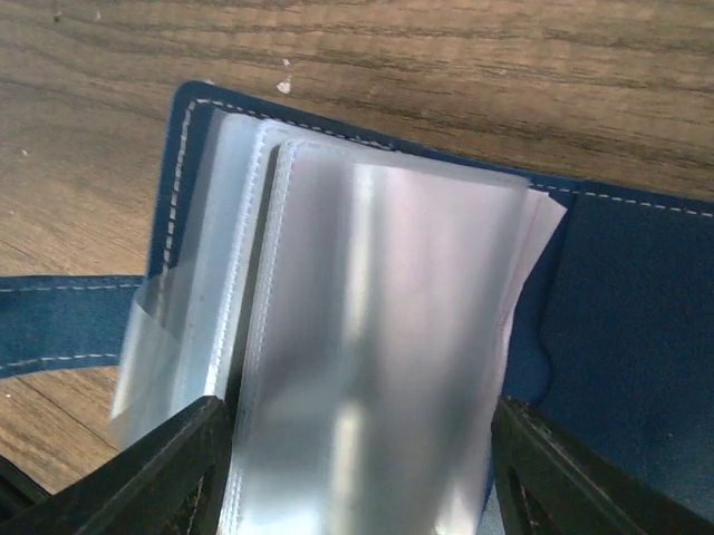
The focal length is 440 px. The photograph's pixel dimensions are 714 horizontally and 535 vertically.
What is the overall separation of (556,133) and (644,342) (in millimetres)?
56

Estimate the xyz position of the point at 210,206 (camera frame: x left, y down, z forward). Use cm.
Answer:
(3.0, -1.2, 8.9)

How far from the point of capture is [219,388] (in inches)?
3.55

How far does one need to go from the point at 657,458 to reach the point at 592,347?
0.097 feet

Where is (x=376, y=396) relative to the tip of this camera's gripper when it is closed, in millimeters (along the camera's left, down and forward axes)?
(-3, -5, 3)

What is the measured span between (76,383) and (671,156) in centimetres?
23.3

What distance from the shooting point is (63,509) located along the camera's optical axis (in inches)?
2.09

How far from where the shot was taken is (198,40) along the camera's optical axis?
15.7 cm

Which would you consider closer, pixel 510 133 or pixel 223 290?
pixel 223 290

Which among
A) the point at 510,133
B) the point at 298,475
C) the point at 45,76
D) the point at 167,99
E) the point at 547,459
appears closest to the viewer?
the point at 547,459

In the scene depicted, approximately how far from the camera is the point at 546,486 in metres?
0.073

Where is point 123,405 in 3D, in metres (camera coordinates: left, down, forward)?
(0.058, 0.035, 0.109)

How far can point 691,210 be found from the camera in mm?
99

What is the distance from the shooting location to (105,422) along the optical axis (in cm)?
18.7

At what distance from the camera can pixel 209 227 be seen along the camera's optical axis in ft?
0.293

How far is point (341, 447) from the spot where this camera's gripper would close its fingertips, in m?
0.007

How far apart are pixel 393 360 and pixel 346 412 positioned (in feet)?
0.051

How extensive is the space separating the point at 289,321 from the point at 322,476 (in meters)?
0.036

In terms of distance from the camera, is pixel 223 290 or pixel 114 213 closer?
pixel 223 290

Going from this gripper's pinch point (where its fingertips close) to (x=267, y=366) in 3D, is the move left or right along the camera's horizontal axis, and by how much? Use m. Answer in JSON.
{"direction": "left", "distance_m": 0.020}

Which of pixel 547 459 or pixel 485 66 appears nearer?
pixel 547 459

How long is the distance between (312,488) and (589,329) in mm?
76

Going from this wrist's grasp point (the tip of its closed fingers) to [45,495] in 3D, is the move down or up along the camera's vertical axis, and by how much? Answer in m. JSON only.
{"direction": "down", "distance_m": 0.076}

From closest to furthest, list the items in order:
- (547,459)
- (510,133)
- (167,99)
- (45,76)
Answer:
(547,459)
(510,133)
(167,99)
(45,76)

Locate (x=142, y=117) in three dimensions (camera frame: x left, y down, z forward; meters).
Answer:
(0.084, -0.059, 0.170)

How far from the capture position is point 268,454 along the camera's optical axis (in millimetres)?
93

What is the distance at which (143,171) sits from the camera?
0.560 feet
